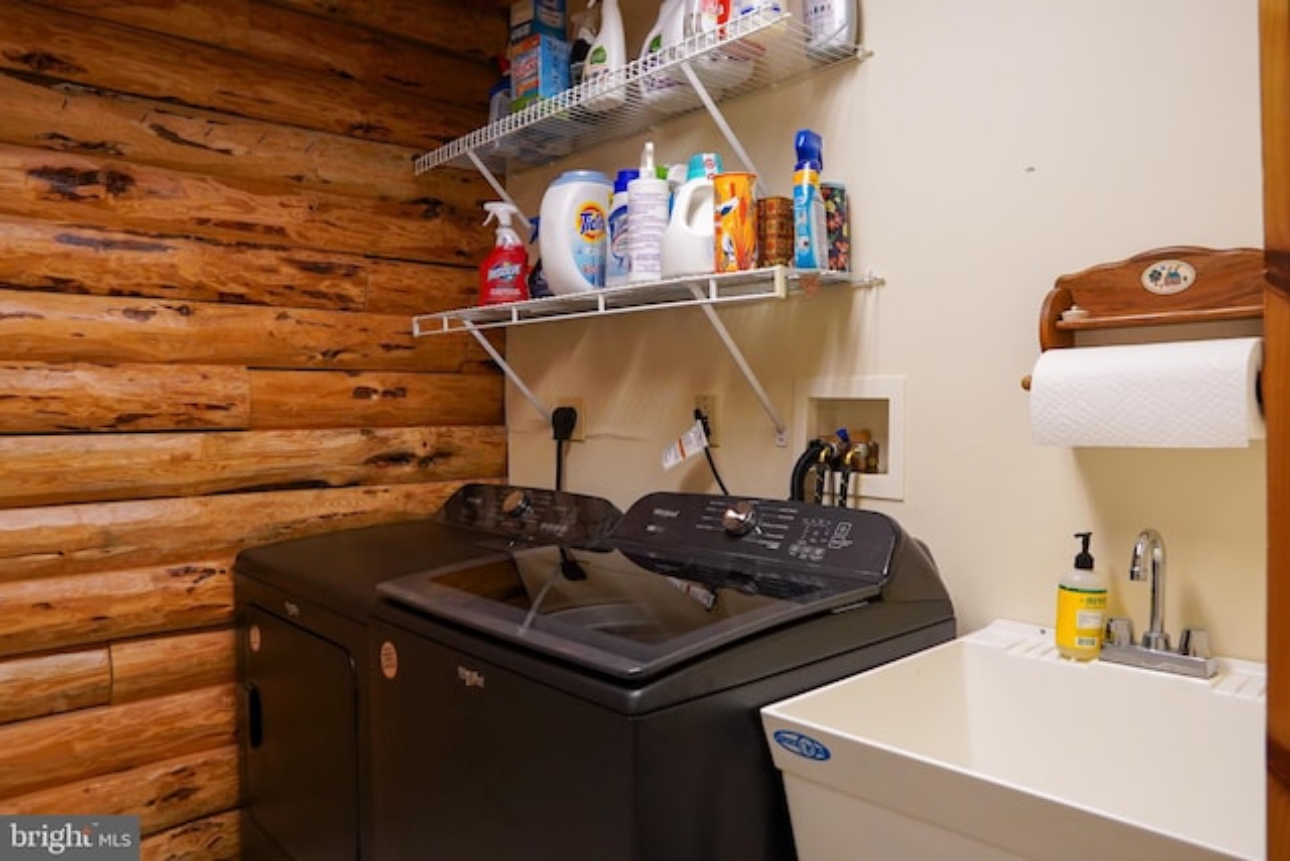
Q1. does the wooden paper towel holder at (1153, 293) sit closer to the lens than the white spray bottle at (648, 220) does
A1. Yes

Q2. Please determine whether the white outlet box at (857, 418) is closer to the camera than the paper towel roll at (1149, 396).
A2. No

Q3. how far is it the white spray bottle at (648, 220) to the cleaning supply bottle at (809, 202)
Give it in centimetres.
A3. 28.6 cm

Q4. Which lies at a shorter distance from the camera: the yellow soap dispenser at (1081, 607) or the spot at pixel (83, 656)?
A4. The yellow soap dispenser at (1081, 607)

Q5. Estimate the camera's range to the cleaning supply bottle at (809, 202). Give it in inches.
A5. 73.7 in

